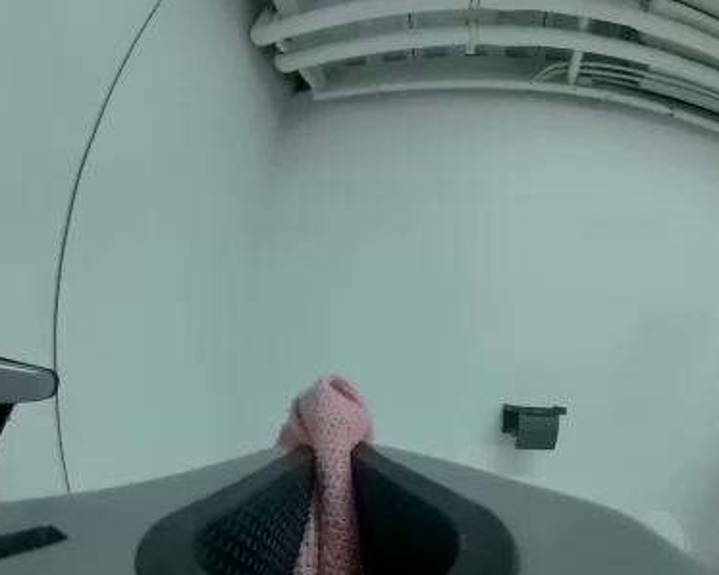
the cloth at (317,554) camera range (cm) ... 7.6
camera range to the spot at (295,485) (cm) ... 8.0
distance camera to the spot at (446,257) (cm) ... 107.9
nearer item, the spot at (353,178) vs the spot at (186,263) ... spot at (186,263)
